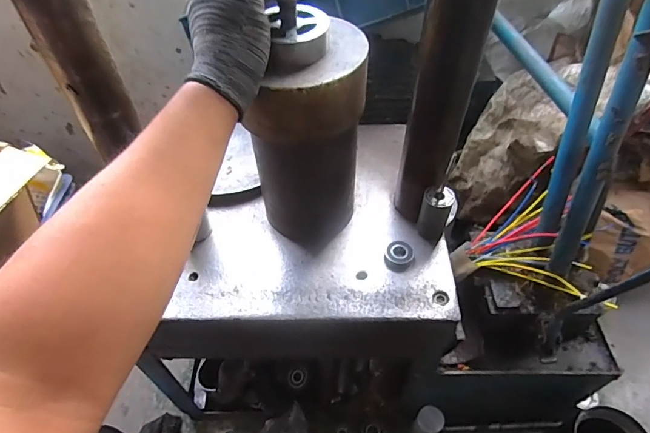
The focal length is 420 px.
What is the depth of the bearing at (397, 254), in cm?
56.5
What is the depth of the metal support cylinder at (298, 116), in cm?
52.4
